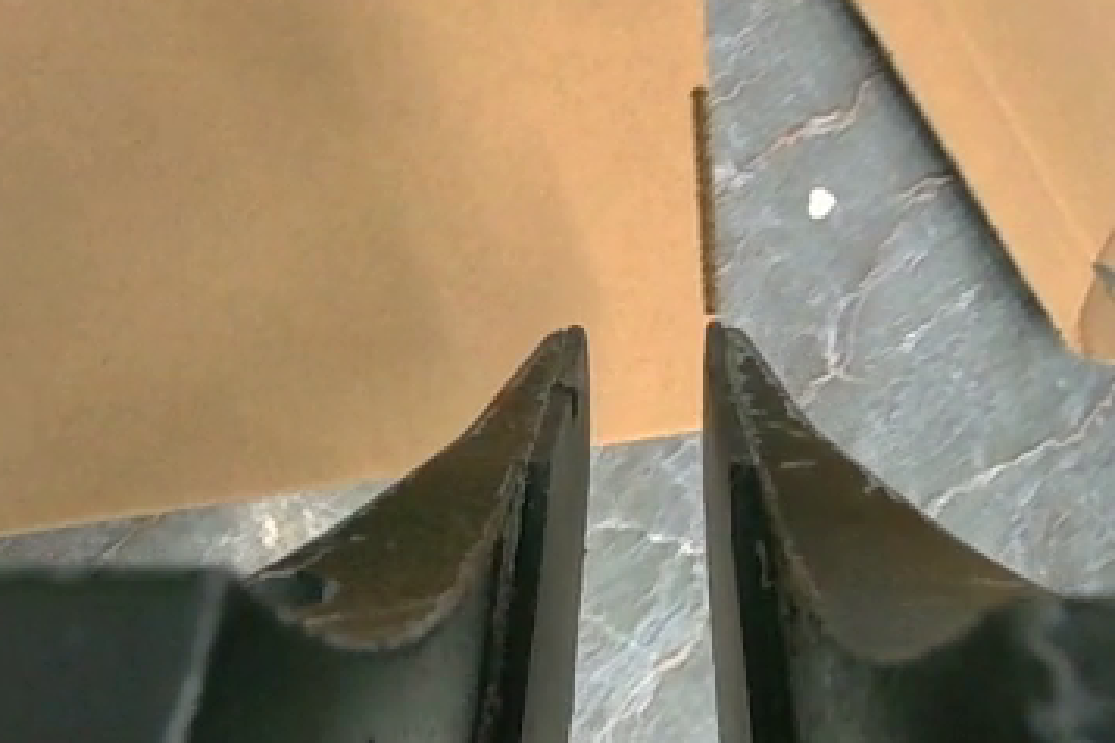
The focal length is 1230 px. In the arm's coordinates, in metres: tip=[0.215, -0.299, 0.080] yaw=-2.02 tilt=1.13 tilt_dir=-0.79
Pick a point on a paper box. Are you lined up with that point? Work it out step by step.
Paper box: pixel (232, 235)
Where the gripper would land if it went straight down: (397, 376)
Gap right in the image ≈ -0.036 m
Gap up in the image ≈ 0.018 m
Image right, in the arm's axes = (cos(yaw), sin(yaw)) = (cos(-2.02), sin(-2.02)) = (-0.434, -0.901)
Image up, in the arm's axes = (-sin(yaw), cos(yaw)) = (0.901, -0.434)
Move = gap right × image right + gap up × image up = -0.036 × (-0.434, -0.901) + 0.018 × (0.901, -0.434) = (0.032, 0.025) m
Goal = tip + move = (0.215, -0.299) + (0.032, 0.025) = (0.247, -0.274) m
Distance to move = √(0.032² + 0.025²) = 0.041 m
Lined up (within 0.02 m)? 0.041 ≥ 0.02, so no
